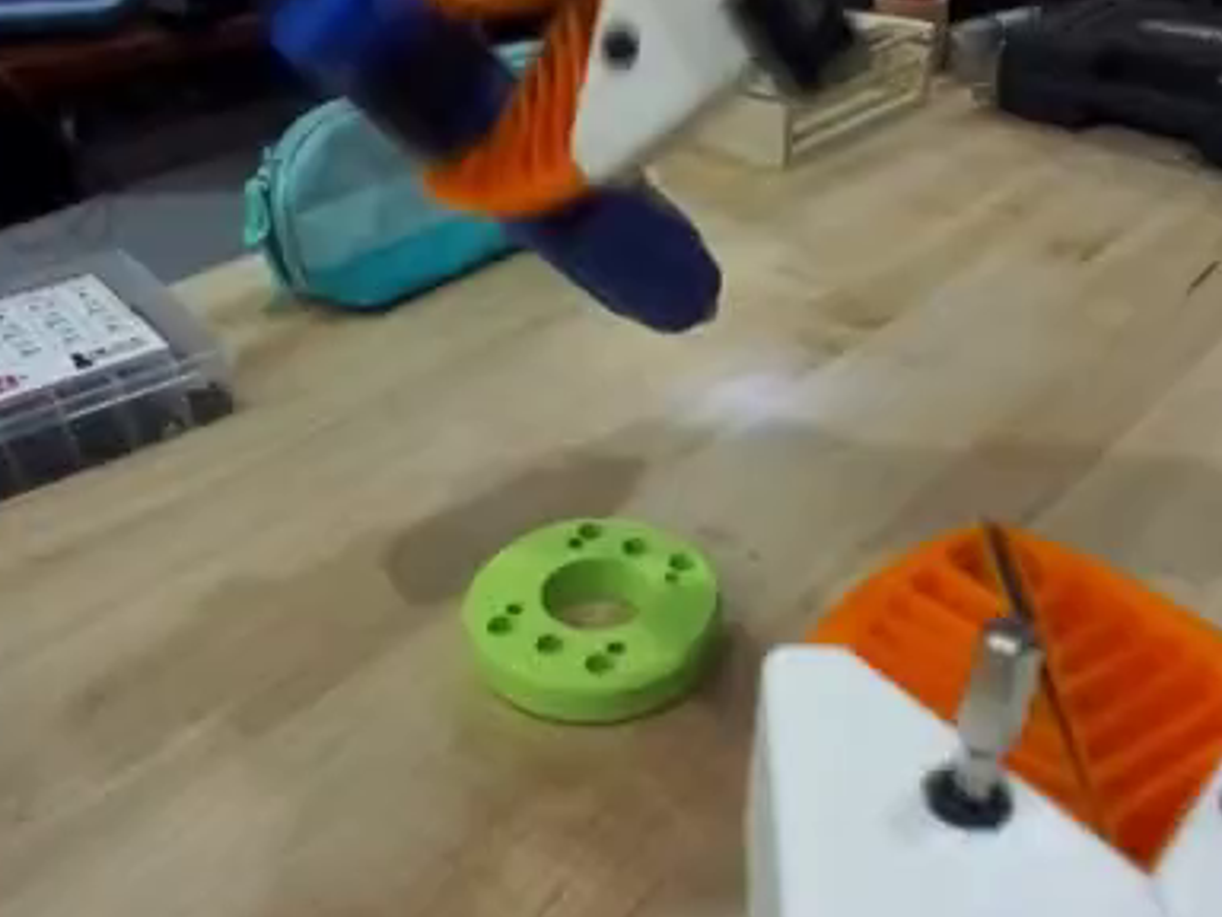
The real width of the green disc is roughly nine centimetres.
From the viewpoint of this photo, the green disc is forty-two centimetres away.
